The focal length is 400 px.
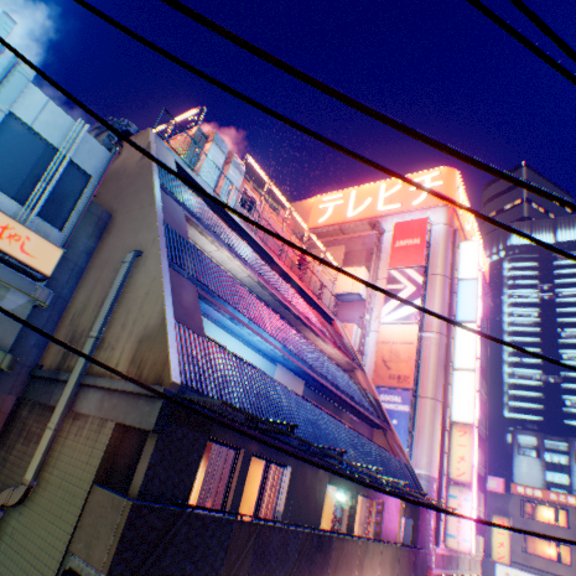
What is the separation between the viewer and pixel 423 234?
31068 millimetres

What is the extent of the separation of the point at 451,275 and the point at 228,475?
24.5 m

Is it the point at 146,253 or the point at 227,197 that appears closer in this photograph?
the point at 146,253

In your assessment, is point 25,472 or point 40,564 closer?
point 40,564

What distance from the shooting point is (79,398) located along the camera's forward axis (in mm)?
8281

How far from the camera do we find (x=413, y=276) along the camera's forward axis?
97.4ft

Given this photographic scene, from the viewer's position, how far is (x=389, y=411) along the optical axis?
2572 centimetres

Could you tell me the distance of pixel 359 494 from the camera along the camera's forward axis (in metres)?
17.4

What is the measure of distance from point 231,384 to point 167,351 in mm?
2136

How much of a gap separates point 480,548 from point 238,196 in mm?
32606

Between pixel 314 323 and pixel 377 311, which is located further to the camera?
pixel 377 311

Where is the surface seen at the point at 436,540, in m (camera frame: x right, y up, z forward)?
(8.06, -13.95, 22.82)

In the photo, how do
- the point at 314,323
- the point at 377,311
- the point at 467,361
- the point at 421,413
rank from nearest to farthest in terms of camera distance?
the point at 314,323
the point at 421,413
the point at 467,361
the point at 377,311

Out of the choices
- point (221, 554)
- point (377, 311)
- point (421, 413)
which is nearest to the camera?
point (221, 554)

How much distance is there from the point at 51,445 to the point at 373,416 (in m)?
15.9

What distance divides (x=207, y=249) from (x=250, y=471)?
810 centimetres

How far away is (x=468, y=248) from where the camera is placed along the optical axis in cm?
3162

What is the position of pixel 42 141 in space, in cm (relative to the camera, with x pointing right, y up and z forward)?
(-539, 321, 818)

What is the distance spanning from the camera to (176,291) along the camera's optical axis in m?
9.48

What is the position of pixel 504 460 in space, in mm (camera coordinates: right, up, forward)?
(34585, -27837, 67997)

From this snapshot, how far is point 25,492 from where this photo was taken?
24.1 ft

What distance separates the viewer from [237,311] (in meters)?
12.1

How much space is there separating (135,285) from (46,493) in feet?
15.5
